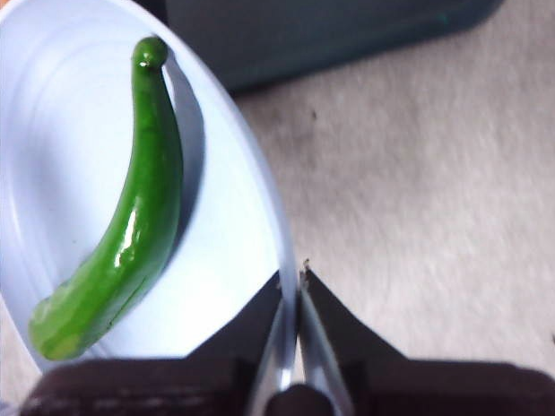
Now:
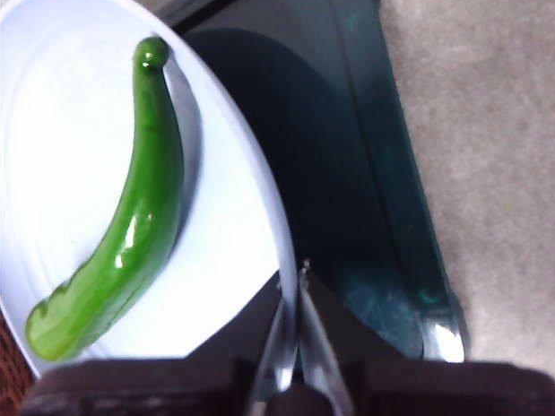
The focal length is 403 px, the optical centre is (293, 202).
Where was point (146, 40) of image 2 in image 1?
moved
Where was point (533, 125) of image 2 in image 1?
out of view
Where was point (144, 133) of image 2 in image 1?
moved
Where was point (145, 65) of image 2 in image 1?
moved
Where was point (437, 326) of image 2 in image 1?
out of view
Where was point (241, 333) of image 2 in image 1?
on the gripper
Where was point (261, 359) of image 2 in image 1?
on the gripper
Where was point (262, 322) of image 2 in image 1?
on the gripper
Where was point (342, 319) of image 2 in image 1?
on the gripper
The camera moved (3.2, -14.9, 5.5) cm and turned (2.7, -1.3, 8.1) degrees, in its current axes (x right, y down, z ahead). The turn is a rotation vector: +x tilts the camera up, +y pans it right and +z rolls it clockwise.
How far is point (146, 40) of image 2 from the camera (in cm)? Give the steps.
Same point in image 1: it moved, so can't triangulate
Depth ≈ 13.2 cm
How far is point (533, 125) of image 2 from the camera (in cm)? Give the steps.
Same point in image 1: out of view, so can't triangulate
Depth ≈ 10.7 cm
